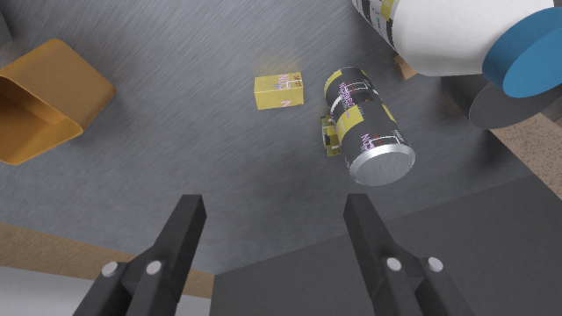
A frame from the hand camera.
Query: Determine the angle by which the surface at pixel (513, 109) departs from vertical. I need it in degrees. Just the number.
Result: 4
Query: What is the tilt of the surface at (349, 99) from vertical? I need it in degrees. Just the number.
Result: 0
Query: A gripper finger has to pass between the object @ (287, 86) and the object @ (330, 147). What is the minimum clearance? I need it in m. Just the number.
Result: 0.052
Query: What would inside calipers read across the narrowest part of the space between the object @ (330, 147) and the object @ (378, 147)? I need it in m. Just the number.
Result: 0.014
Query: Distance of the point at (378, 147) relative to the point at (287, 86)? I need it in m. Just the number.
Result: 0.119
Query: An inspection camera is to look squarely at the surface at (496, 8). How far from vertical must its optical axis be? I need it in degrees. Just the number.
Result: 60
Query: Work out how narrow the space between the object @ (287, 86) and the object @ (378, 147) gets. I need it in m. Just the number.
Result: 0.028
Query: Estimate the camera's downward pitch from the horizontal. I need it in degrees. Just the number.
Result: 42
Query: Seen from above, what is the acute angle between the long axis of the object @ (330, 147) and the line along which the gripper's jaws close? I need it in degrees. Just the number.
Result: 76
